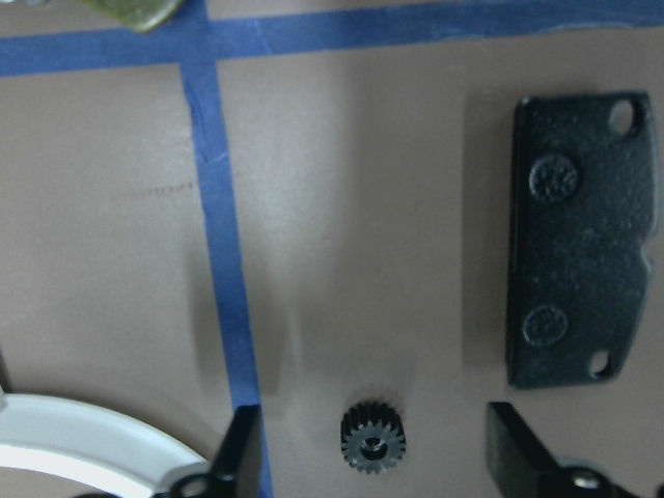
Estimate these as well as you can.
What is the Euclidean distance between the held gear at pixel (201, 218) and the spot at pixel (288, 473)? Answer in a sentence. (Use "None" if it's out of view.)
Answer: None
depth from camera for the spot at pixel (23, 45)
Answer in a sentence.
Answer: That's 0.130 meters.
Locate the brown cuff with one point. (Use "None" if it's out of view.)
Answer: None
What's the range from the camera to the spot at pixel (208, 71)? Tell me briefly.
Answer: 0.133 meters from the camera.
